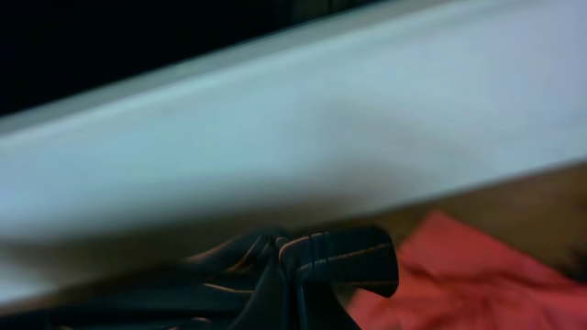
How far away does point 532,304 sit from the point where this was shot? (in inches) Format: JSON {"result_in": 15.8}
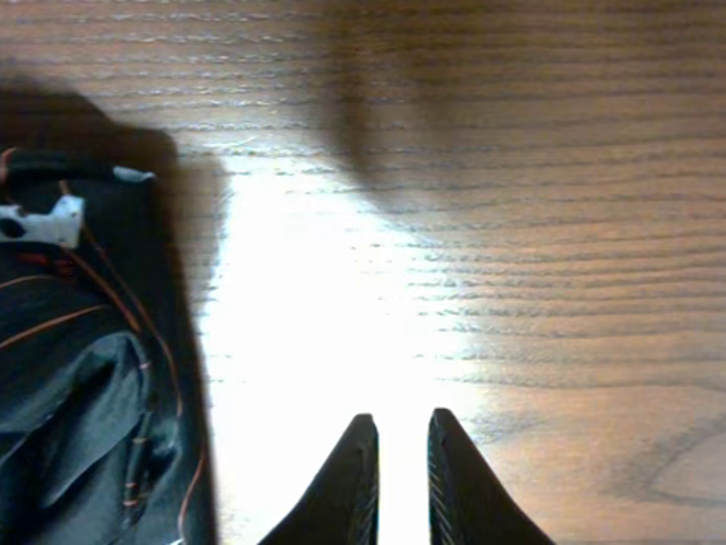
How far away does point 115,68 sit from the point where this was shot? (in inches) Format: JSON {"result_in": 4.6}
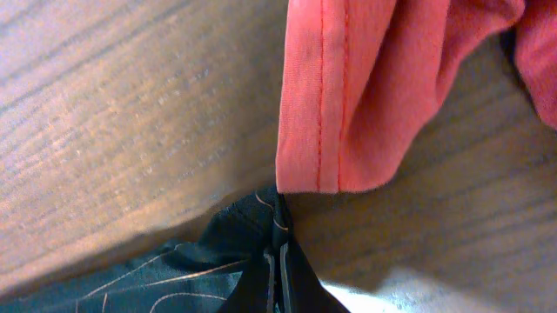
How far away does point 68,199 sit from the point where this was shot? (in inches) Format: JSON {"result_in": 4.8}
